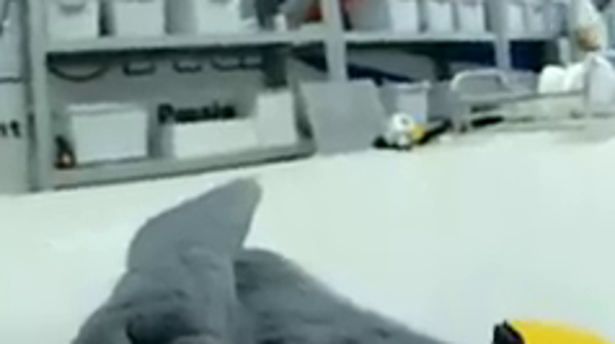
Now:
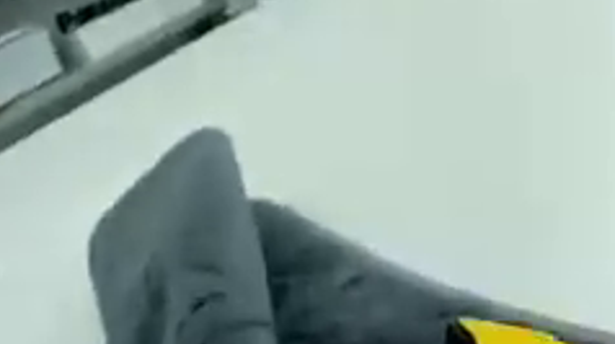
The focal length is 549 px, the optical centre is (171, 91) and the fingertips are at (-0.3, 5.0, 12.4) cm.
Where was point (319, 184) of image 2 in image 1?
[320, 256]
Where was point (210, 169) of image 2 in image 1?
[222, 206]
